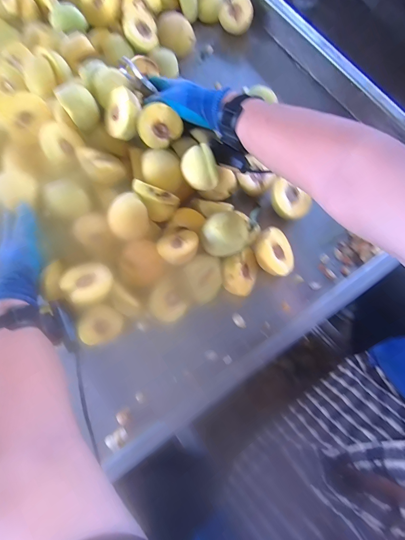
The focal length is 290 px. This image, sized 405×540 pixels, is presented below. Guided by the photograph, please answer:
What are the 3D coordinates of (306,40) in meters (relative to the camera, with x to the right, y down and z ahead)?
(0.198, -0.435, 0.543)

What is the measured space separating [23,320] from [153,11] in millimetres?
613

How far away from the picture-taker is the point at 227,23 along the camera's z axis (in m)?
0.600

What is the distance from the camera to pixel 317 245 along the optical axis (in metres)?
0.477

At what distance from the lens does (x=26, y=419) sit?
266mm

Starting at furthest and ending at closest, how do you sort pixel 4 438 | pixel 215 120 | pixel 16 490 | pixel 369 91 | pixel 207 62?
pixel 207 62 > pixel 369 91 > pixel 215 120 > pixel 4 438 > pixel 16 490

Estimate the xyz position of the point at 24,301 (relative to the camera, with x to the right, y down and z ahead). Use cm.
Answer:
(-23.1, 4.0, 38.5)

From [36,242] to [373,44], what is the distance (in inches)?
61.09

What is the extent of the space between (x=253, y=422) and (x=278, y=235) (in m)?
0.367

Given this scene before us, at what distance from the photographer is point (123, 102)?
418mm

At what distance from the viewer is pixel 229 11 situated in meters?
0.586

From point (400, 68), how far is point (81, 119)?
1.351 metres

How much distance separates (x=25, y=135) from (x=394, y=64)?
1.435 m

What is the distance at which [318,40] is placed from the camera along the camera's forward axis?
20.94 inches

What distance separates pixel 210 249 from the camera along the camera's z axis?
1.361 ft

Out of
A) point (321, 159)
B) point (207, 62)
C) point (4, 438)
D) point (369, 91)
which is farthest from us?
point (207, 62)

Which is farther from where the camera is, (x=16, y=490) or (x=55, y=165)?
(x=55, y=165)

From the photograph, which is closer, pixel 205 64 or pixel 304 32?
pixel 304 32

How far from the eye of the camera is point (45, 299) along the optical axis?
1.335 feet

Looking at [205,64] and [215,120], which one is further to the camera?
[205,64]

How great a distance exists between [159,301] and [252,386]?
0.974 ft

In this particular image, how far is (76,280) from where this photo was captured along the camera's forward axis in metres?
0.405

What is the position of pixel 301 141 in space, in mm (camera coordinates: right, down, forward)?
(109, -142, 319)
